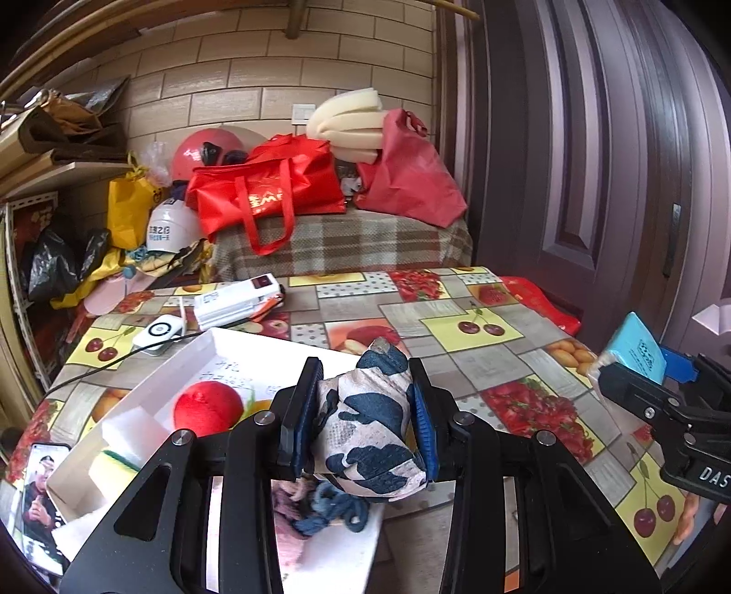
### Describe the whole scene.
A black gripper holds a patterned cloth item over a table covered with a fruit-print tablecloth. A white box on the table holds a red round object and other soft items. Behind it are red bags, helmets, a cluttered shelf and a tiled wall.

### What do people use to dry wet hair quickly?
A hair dryer

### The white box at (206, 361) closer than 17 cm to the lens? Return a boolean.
False

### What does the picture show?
A black gripper is holding a patterned fabric item above a white box on a table in a cluttered room.

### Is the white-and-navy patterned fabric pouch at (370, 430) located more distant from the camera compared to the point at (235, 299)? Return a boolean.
False

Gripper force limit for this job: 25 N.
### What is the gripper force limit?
25 N

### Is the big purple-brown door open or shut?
Shut

